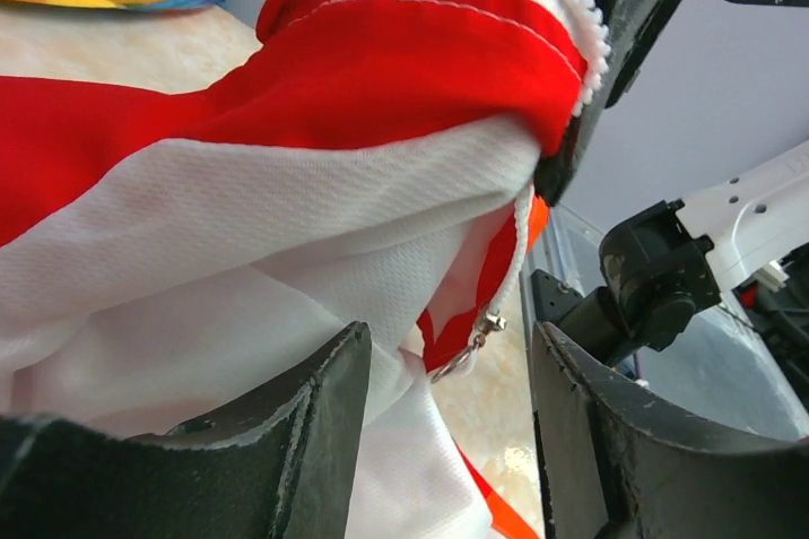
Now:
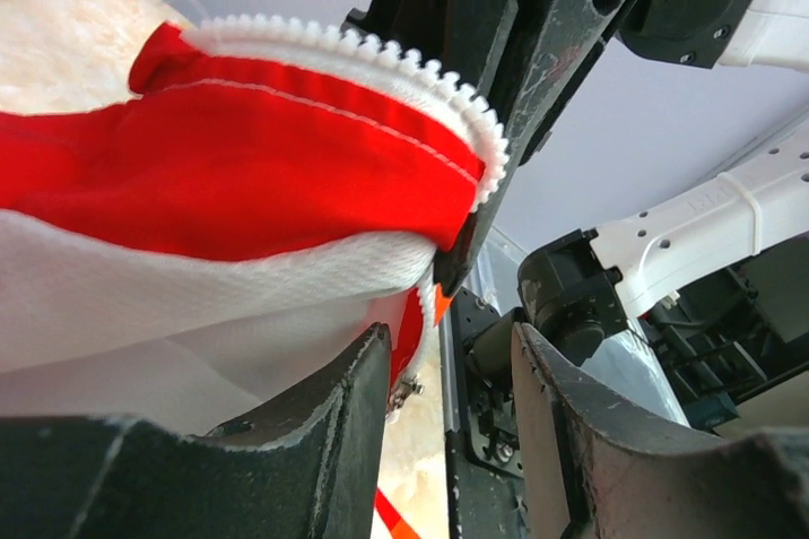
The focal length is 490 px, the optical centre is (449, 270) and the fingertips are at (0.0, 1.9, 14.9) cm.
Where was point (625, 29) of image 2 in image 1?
out of view
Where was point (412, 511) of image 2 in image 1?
[503, 485]
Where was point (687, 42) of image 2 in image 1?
out of view
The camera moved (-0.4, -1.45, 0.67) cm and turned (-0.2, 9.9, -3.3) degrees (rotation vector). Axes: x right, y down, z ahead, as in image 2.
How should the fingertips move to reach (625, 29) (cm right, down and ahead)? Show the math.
Match in image 1: out of view, so can't triangulate
Estimated depth ≈ 21.5 cm
Right of the camera = (x - centre x) × depth / focal length = (625 - 449) × 21.5 / 490 = 7.7 cm
Down from the camera = (y - centre y) × depth / focal length = (29 - 270) × 21.5 / 490 = -10.6 cm
Offset = (right, down, depth) - fingertips = (7.7, -10.6, 21.5) - (0.0, 1.9, 14.9) = (7.7, -12.5, 6.6) cm
If I closed now, would that point be between the fingertips? no
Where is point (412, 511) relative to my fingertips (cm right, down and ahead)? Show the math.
Match in image 1: (503, 485)
Lens distortion: small
Corrected for the turn = (503, 485) rotated by (0.2, -9.9, 3.3) degrees = (406, 483)
Parallax in y = 483 - 511 = -28 px
Pixels from centre = 483 - 270 = 213 px
Depth = (focal length × move down - pixels from centre × move ahead) / parallax = (490 × (-1.45) - 213 × 0.67) / (-28) = (-710.5 - 142.71) / (-28) = -853.21 / (-28) = 30.5 cm
Right of the camera = (x - centre x) × depth / focal length = (412 - 449) × 30.5 / 490 = -2.3 cm
Down from the camera = (y - centre y) × depth / focal length = (511 - 270) × 30.5 / 490 = 15.0 cm
Offset = (right, down, depth) - fingertips = (-2.3, 15.0, 30.5) - (0.0, 1.9, 14.9) = (-2.3, 13.1, 15.6) cm
If I closed now, would that point be between the fingertips? no
